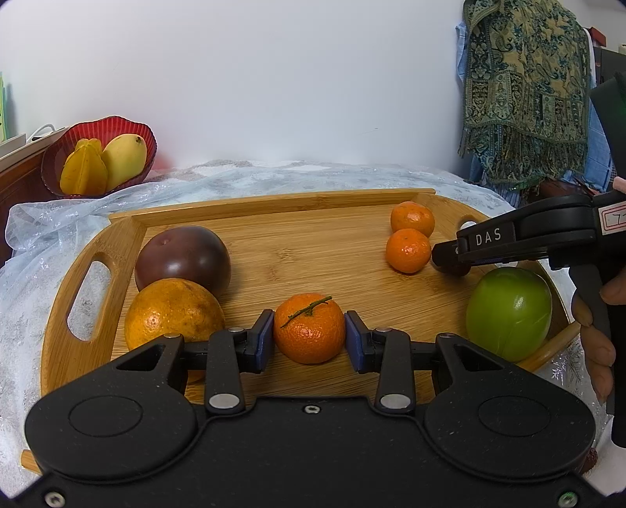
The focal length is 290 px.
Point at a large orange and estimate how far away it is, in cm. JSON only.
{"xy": [313, 337], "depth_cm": 14.0}
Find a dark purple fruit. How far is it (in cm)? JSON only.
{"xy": [190, 253], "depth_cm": 16.5}
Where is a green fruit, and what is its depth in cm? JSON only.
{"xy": [509, 307], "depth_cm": 13.0}
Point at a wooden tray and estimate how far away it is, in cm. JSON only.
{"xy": [322, 242], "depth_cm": 26.1}
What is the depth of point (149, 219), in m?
0.27
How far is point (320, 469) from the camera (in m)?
0.04
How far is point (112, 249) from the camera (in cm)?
20.3
